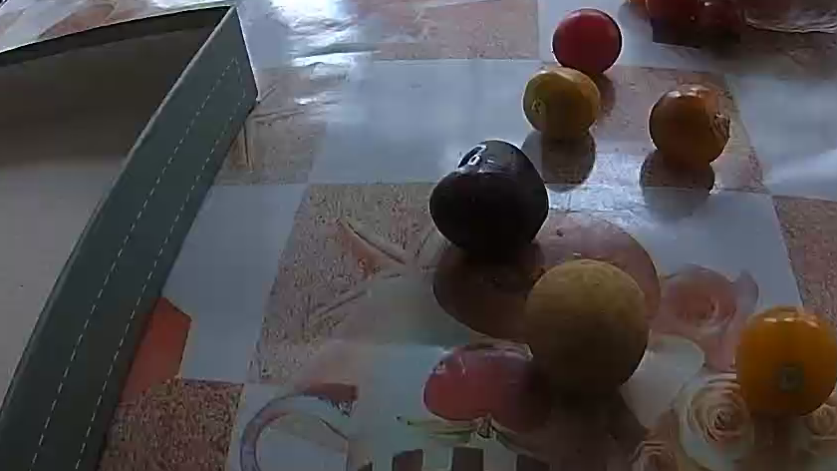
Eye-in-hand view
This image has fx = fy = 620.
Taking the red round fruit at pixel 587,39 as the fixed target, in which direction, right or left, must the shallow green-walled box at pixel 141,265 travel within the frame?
right
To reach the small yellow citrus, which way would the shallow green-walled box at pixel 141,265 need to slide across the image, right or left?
right
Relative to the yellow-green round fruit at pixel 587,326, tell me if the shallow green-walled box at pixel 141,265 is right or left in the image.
left
